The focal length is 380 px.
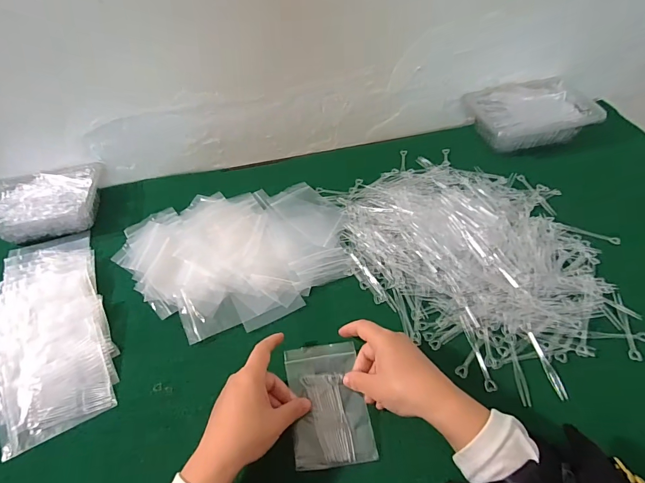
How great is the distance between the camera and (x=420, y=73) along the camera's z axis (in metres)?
0.62

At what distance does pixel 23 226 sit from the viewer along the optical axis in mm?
538

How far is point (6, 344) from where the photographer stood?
0.43 m

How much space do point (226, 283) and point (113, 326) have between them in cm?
15.3

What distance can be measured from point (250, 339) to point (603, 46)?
73.5 cm

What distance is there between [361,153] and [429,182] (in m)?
0.14

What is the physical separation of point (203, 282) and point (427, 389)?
30.7 centimetres

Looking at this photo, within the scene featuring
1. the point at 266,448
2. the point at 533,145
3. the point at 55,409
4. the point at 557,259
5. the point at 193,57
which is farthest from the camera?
the point at 533,145

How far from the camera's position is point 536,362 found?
41.6cm

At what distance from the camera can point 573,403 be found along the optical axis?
392 mm

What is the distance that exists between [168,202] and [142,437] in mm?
360

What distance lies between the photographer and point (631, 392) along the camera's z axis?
397mm

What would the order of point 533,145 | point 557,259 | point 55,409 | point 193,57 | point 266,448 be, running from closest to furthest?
point 266,448, point 55,409, point 557,259, point 193,57, point 533,145

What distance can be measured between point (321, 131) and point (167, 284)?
1.207ft

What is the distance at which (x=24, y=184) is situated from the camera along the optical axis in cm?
58.1

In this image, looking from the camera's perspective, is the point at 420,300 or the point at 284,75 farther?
the point at 284,75

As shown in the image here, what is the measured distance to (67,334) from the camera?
44.0cm

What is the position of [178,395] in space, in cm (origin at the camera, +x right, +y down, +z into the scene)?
(-16.3, 17.5, 41.3)

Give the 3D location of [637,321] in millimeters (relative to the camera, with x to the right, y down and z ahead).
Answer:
(350, 90, 437)

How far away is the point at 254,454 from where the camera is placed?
32.0 cm

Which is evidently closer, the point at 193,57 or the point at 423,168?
the point at 193,57

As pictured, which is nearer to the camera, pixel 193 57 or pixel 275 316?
pixel 275 316

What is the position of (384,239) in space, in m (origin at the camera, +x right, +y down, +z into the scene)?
(0.084, -0.002, 0.519)
